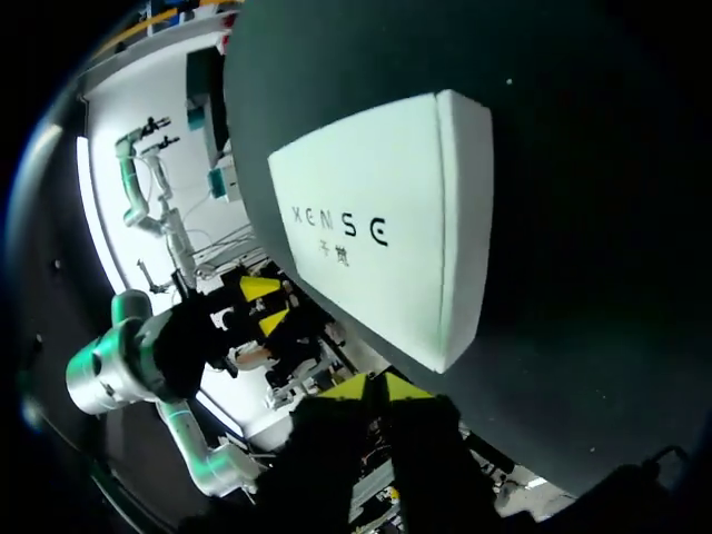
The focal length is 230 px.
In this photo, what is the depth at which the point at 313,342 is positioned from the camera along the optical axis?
114.70 inches

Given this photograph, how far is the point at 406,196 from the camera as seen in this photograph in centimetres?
9.3

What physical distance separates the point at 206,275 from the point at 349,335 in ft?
5.523

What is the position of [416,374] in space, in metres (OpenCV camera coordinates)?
(0.048, 0.097, 0.238)

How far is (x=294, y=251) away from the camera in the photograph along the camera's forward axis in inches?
9.64

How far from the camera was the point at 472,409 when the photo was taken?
7.31 inches

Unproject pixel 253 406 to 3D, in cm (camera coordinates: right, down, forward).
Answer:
(-227.6, 230.9, 359.9)

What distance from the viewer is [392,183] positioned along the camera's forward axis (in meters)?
0.095

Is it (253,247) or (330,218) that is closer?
(330,218)

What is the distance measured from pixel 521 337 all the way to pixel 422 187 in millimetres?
105

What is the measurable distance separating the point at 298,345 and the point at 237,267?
1.308 metres

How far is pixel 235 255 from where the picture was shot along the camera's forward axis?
1592 millimetres

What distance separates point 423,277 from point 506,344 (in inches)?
3.06

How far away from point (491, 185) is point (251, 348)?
2.471 meters

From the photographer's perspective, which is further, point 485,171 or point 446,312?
point 446,312

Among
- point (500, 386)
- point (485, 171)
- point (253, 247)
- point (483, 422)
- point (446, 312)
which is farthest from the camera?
point (253, 247)

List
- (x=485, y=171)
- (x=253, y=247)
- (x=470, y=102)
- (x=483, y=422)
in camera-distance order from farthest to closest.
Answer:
(x=253, y=247) → (x=483, y=422) → (x=485, y=171) → (x=470, y=102)

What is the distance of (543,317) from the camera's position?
102 mm

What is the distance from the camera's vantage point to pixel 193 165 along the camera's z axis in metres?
1.870

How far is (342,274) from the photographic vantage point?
0.174 meters

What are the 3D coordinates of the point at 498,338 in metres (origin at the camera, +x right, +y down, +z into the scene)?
(0.082, 0.034, 0.133)

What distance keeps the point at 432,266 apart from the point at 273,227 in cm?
41.6

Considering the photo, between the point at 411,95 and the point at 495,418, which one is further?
the point at 495,418
